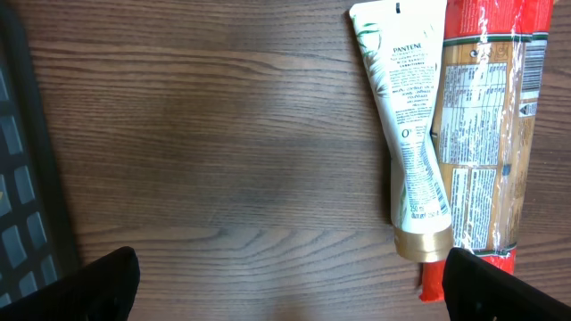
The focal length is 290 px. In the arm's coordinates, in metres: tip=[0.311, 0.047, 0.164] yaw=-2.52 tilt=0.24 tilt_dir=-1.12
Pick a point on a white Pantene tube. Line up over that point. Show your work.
White Pantene tube: at (399, 26)
Going straight down, the gripper lands at: (277, 157)
Offset right in the image ≈ 0.092 m
Offset up in the image ≈ 0.108 m
Image right, in the arm's axes = (cos(yaw), sin(yaw)) = (cos(-2.52), sin(-2.52)) = (-0.813, -0.582)
Image up, in the arm's axes = (-sin(yaw), cos(yaw)) = (0.582, -0.813)
Move = offset right × image right + offset up × image up = 0.092 × (-0.813, -0.582) + 0.108 × (0.582, -0.813) = (-0.012, -0.141) m
Target = tip + move = (0.311, 0.047) + (-0.012, -0.141) = (0.299, -0.094) m
Length of the move = √((-0.012)² + (-0.141)²) = 0.142 m
Lined up before the move (within 0.02 m)? 0.142 ≥ 0.02, so no
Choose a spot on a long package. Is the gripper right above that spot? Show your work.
Long package: at (496, 29)
Going straight down, the gripper lands at: (277, 157)
Offset right in the image ≈ 0.165 m
Offset up in the image ≈ 0.107 m
Image right, in the arm's axes = (cos(yaw), sin(yaw)) = (cos(-2.52), sin(-2.52)) = (-0.813, -0.582)
Image up, in the arm's axes = (-sin(yaw), cos(yaw)) = (0.582, -0.813)
Move = offset right × image right + offset up × image up = 0.165 × (-0.813, -0.582) + 0.107 × (0.582, -0.813) = (-0.072, -0.183) m
Target = tip + move = (0.311, 0.047) + (-0.072, -0.183) = (0.239, -0.136) m
Length of the move = √((-0.072)² + (-0.183)²) = 0.197 m
Lined up (within 0.02 m)? 0.197 ≥ 0.02, so no
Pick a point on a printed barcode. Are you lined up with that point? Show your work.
Printed barcode: at (533, 58)
Going straight down, the gripper lands at: (277, 157)
Offset right in the image ≈ 0.197 m
Offset up in the image ≈ 0.086 m
Image right, in the arm's axes = (cos(yaw), sin(yaw)) = (cos(-2.52), sin(-2.52)) = (-0.813, -0.582)
Image up, in the arm's axes = (-sin(yaw), cos(yaw)) = (0.582, -0.813)
Move = offset right × image right + offset up × image up = 0.197 × (-0.813, -0.582) + 0.086 × (0.582, -0.813) = (-0.110, -0.185) m
Target = tip + move = (0.311, 0.047) + (-0.110, -0.185) = (0.201, -0.138) m
Length of the move = √((-0.110)² + (-0.185)²) = 0.215 m
Lined up (within 0.02 m)? 0.215 ≥ 0.02, so no
